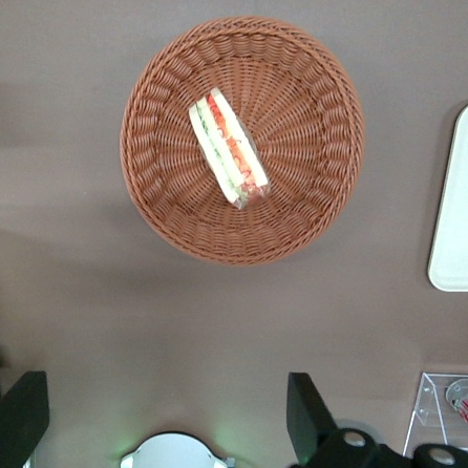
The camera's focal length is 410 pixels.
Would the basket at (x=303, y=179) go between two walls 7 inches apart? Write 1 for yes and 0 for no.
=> 0
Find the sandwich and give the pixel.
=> (x=228, y=148)
